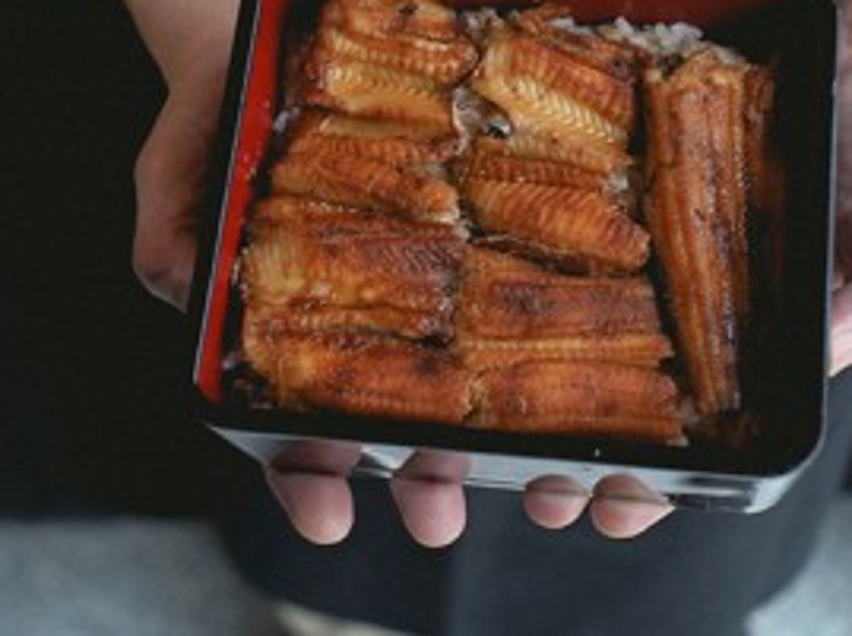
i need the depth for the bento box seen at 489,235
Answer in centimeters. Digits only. 53.4
